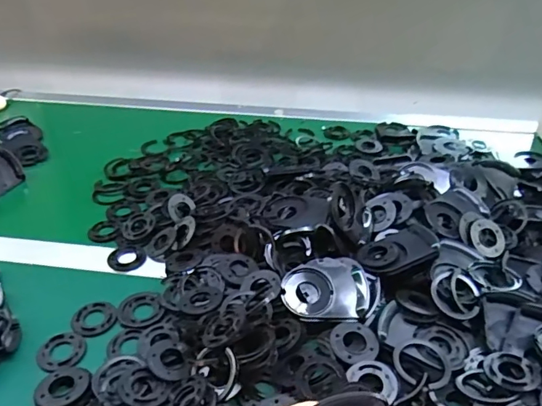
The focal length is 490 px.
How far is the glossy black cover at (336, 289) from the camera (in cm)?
50.2
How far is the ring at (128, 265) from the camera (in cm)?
59.4
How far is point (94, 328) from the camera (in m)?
0.517
